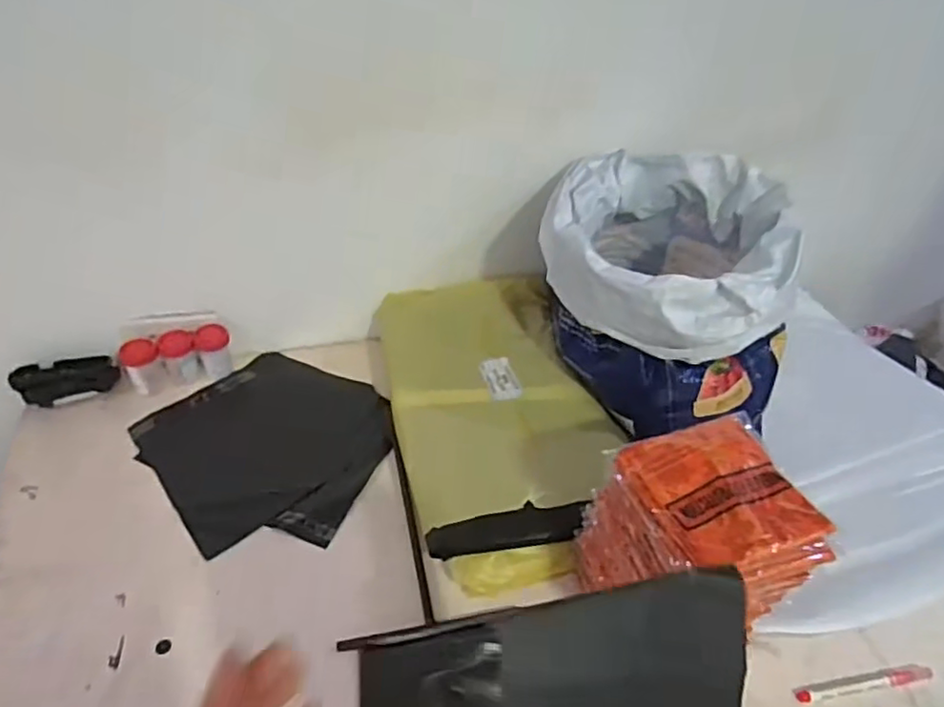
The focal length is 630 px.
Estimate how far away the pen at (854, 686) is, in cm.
60.3
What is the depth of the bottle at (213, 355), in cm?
85.7
